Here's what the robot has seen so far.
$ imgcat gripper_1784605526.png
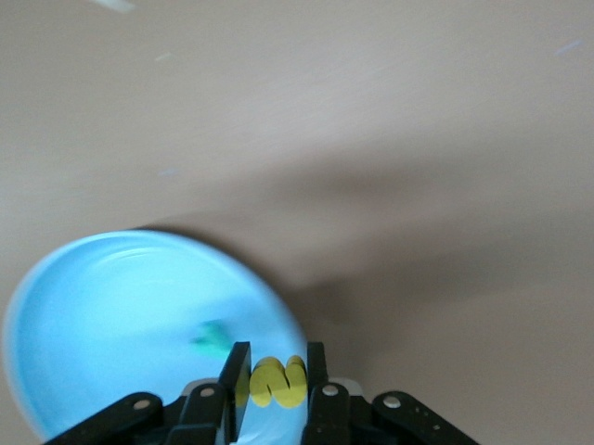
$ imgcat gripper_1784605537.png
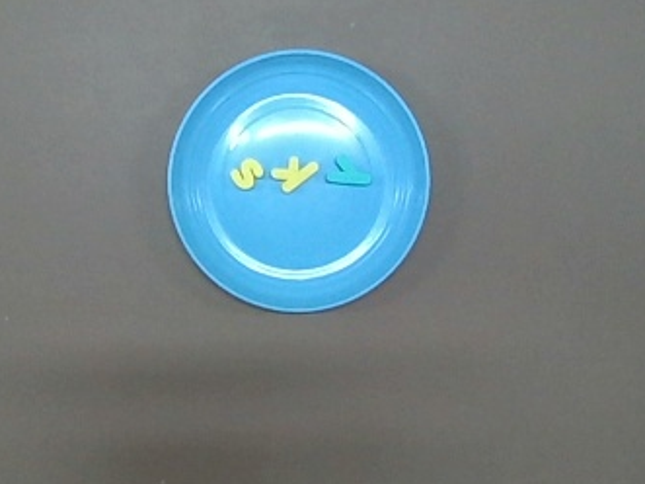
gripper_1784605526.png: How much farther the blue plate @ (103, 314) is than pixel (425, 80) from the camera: 4.5 cm.
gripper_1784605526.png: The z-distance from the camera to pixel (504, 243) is 20.8 cm.
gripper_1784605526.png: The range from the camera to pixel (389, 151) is 20.3 cm.
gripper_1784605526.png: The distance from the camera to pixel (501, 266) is 21.2 cm.
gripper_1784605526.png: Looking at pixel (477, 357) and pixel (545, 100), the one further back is pixel (477, 357).
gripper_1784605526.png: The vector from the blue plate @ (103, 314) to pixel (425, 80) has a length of 24.5 cm.
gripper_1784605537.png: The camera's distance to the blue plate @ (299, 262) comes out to 59.3 cm.
